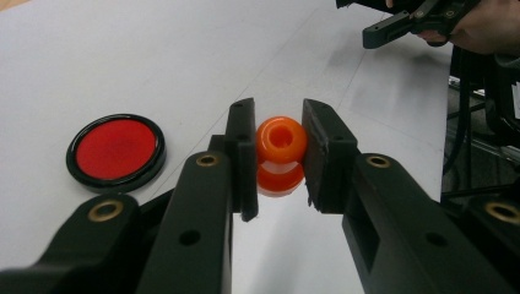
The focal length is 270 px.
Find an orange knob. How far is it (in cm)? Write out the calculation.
Position in the image: (280, 132)
Endpoints: (281, 116), (281, 195)
Size in pixels = 195 - 116 = 79 px
Real size ~ 3.2 cm
Depth = focal length * real size / size in pixels = 270 * 3.2 / 79 = 10.9 cm
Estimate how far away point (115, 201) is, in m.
0.063
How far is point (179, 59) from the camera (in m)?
0.289
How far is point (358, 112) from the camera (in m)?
0.273
